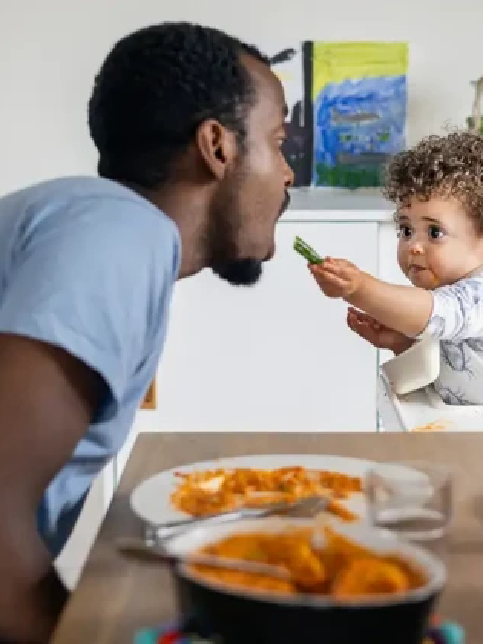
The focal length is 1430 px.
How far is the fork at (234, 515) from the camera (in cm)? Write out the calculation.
Opposite edges: (145, 534), (329, 502)
True size across the view ≈ 17.4 cm
Apparent size = √((329 - 145)² + (534 - 502)²) = 187 px
Distance from the camera = focal length × true size / apparent size = 1430 × 17.4 / 187 = 133.1 cm
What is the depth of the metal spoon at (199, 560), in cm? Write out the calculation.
Opposite edges: (116, 544), (292, 578)
True size across the view ≈ 13.3 cm
Apparent size = √((292 - 116)² + (578 - 544)²) = 179 px
Distance from the camera = focal length × true size / apparent size = 1430 × 13.3 / 179 = 106.3 cm
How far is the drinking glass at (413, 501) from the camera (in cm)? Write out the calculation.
Opposite edges: (366, 501), (452, 501)
True size across the view ≈ 7.9 cm
Apparent size = 452 - 366 = 86 px
Distance from the camera = focal length × true size / apparent size = 1430 × 7.9 / 86 = 131.4 cm
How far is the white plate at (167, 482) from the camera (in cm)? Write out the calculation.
Opposite edges: (133, 489), (362, 486)
True size across the view ≈ 23.9 cm
Apparent size = √((362 - 133)² + (489 - 486)²) = 229 px
Distance from the camera = focal length × true size / apparent size = 1430 × 23.9 / 229 = 149.2 cm
